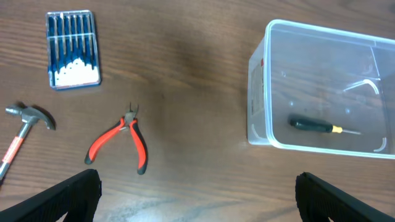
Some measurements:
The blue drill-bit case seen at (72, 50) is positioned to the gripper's left.
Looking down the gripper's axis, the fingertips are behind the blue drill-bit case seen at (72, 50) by 26.3 centimetres.
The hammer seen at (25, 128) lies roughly 31.5 centimetres from the fingertips.
